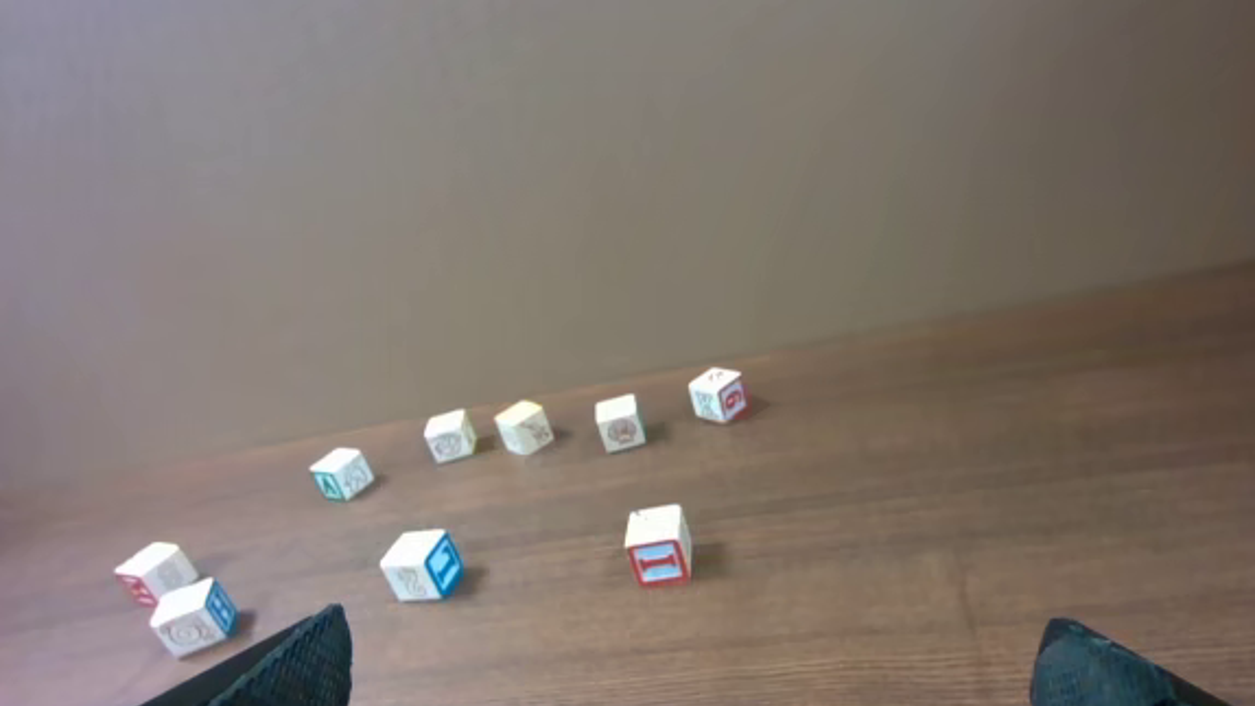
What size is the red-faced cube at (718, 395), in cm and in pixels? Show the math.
Real span ≈ 4.2 cm
Edge pixels: (710, 369), (727, 421)
Span in pixels = √((727 − 710)² + (421 − 369)²) = 55 px
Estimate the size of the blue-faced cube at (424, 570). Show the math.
Real span ≈ 4.3 cm
Edge pixels: (406, 535), (439, 599)
Span in pixels = √((439 − 406)² + (599 − 535)²) = 72 px
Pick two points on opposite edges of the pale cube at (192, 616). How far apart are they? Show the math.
Real span ≈ 3.7 cm
Edge pixels: (183, 589), (204, 647)
Span in pixels = √((204 − 183)² + (647 − 589)²) = 62 px
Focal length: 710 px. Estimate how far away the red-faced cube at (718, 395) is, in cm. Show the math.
Depth = focal length × real span ÷ span in pixels = 710 × 4.2 ÷ 55 = 54.2 cm
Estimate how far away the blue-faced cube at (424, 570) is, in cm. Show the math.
Depth = focal length × real span ÷ span in pixels = 710 × 4.3 ÷ 72 = 42.4 cm
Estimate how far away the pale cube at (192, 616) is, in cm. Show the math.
Depth = focal length × real span ÷ span in pixels = 710 × 3.7 ÷ 62 = 42.4 cm
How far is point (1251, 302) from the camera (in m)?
0.509
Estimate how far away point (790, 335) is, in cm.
61.8
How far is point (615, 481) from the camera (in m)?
0.494
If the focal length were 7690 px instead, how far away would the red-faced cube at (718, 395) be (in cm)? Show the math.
Depth = focal length × real span ÷ span in pixels = 7690 × 4.2 ÷ 55 = 587.2 cm
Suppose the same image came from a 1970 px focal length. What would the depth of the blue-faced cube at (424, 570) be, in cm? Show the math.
Depth = focal length × real span ÷ span in pixels = 1970 × 4.3 ÷ 72 = 117.7 cm
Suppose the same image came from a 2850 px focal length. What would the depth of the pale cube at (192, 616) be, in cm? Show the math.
Depth = focal length × real span ÷ span in pixels = 2850 × 3.7 ÷ 62 = 170.1 cm
